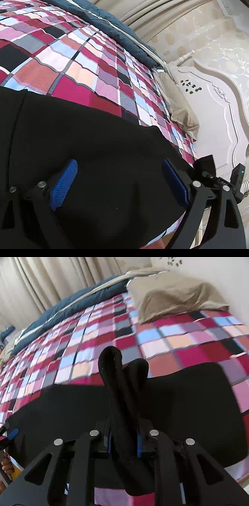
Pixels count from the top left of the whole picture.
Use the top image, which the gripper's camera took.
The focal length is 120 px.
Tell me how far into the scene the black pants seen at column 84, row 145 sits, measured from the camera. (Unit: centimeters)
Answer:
The black pants seen at column 84, row 145 appears at a camera distance of 12.3 cm.
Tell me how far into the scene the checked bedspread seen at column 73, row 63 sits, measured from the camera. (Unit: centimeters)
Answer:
The checked bedspread seen at column 73, row 63 appears at a camera distance of 19.8 cm.
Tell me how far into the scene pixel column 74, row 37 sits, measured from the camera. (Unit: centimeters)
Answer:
Pixel column 74, row 37 appears at a camera distance of 26.1 cm.
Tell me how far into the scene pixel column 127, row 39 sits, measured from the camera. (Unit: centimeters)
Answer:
Pixel column 127, row 39 appears at a camera distance of 64.2 cm.
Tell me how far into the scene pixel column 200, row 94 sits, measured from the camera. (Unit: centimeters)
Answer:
Pixel column 200, row 94 appears at a camera distance of 87.5 cm.
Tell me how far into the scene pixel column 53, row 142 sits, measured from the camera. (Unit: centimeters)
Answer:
Pixel column 53, row 142 appears at a camera distance of 9.9 cm.
